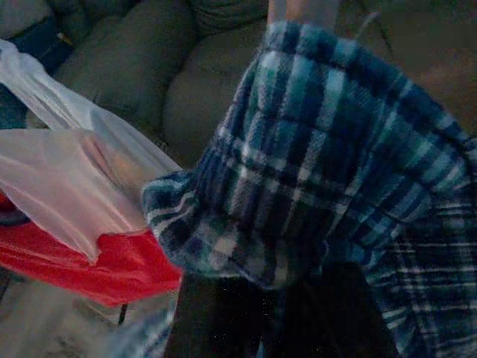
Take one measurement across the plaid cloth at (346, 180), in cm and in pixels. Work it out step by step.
Actual span ~ 4.8 cm
Opposite edges: (309, 274), (392, 66)
Apparent span = sqrt((392 - 309)**2 + (274 - 66)**2) = 224 px
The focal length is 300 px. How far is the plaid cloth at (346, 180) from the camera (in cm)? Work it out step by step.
Depth = focal length * actual span / apparent span = 300 * 4.8 / 224 = 6.4 cm
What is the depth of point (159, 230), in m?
0.067
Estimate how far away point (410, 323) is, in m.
0.099
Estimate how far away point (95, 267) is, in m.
0.450
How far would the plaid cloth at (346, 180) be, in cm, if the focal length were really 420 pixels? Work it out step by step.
Depth = focal length * actual span / apparent span = 420 * 4.8 / 224 = 9.0 cm
